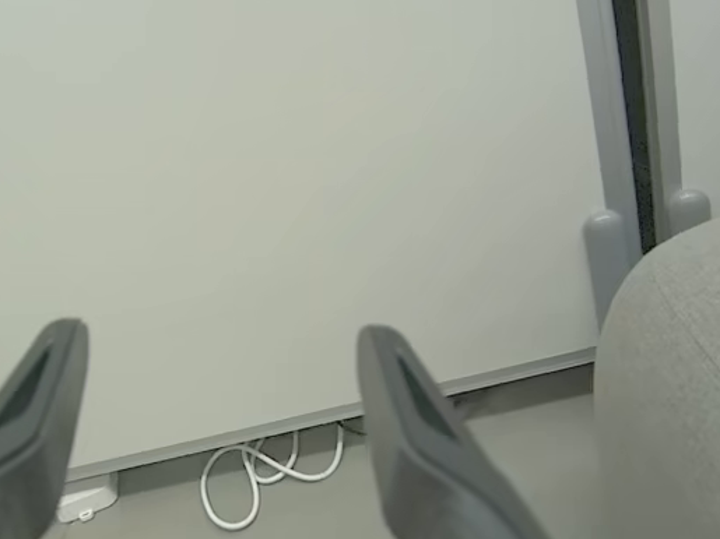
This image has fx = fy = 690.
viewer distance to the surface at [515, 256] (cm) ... 77.4
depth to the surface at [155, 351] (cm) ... 79.4
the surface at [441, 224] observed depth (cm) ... 75.1
